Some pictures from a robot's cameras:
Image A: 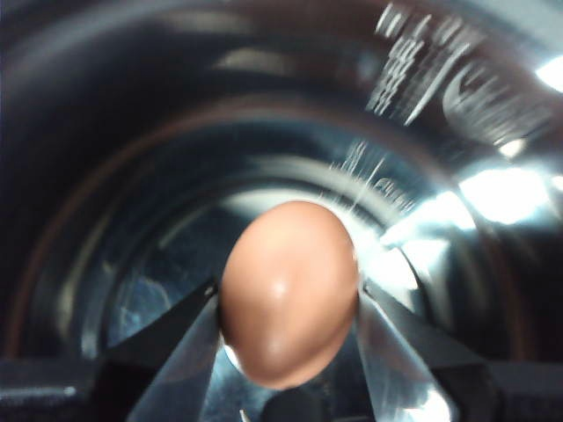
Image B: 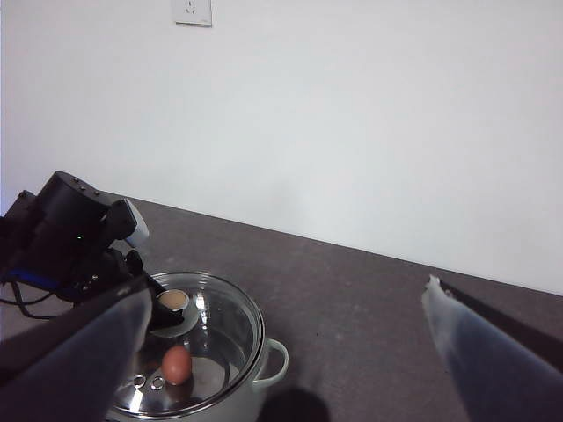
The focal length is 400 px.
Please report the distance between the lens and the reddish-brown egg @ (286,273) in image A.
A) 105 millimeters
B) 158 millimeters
A

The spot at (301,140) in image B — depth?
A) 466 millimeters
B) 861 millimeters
B

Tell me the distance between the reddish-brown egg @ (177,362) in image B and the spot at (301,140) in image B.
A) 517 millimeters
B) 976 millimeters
A

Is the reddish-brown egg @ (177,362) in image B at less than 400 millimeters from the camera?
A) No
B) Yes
A

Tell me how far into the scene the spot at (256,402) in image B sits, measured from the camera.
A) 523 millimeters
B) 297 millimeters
A

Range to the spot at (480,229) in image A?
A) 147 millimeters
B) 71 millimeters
A

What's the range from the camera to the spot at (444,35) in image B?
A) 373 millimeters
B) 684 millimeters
B

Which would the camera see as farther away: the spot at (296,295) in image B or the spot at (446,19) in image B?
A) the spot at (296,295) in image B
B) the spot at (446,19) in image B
A

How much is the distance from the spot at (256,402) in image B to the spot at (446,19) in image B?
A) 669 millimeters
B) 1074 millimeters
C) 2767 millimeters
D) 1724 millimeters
A

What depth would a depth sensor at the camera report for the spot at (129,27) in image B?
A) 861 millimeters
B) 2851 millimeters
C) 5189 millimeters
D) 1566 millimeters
A

